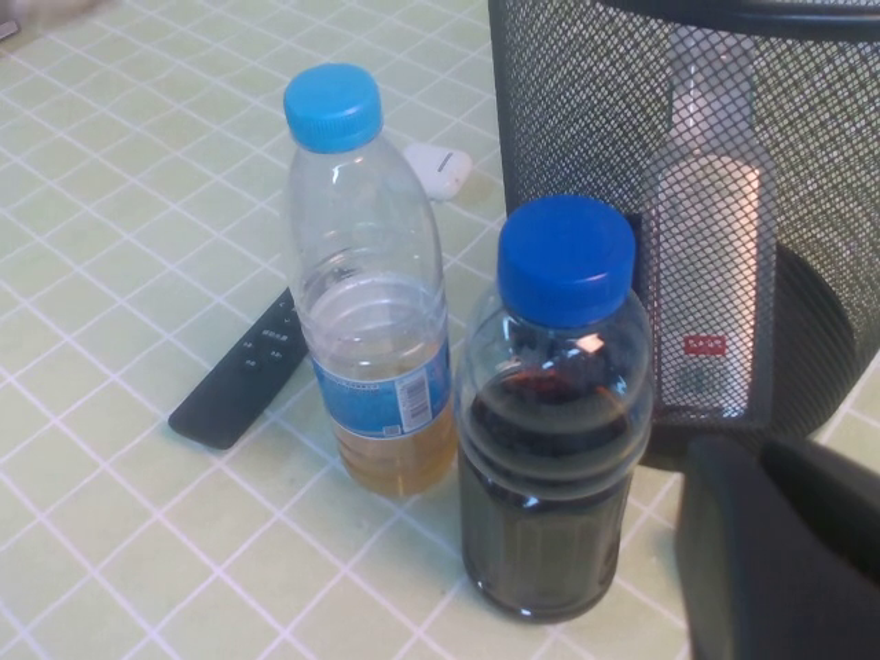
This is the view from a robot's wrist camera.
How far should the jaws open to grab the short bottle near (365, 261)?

~6.0 centimeters.

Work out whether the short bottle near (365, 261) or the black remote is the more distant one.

The black remote.

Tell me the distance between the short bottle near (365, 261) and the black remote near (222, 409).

~20.1 centimeters.

